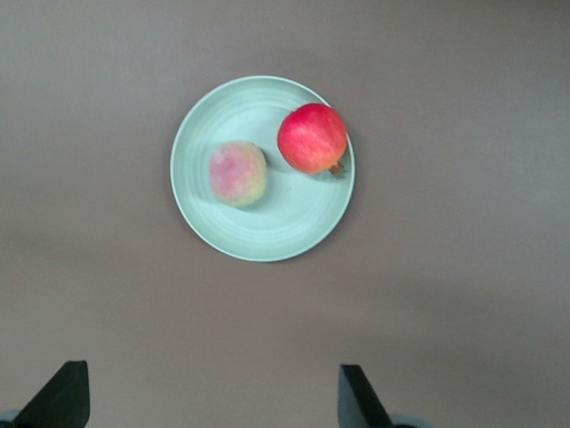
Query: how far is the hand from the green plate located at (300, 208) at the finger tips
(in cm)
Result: Something like 39.0 cm.
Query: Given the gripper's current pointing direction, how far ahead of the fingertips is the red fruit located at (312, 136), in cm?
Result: Roughly 30.6 cm.
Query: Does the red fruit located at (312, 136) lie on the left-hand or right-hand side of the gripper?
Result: Right for the red fruit located at (312, 136).
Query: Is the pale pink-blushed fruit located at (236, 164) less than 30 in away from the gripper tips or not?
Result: Yes.
